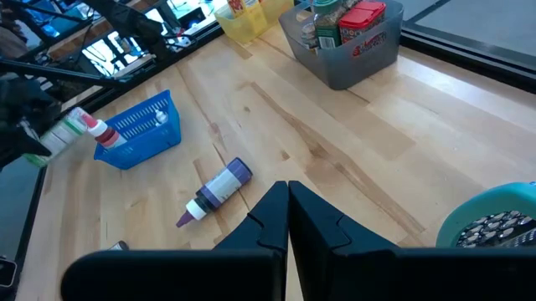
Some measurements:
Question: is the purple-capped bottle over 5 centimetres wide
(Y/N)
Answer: N

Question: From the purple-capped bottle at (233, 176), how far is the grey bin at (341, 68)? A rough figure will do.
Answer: Roughly 23 centimetres

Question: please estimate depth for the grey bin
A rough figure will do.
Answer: Roughly 40 centimetres

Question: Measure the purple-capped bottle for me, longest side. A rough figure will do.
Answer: Roughly 12 centimetres

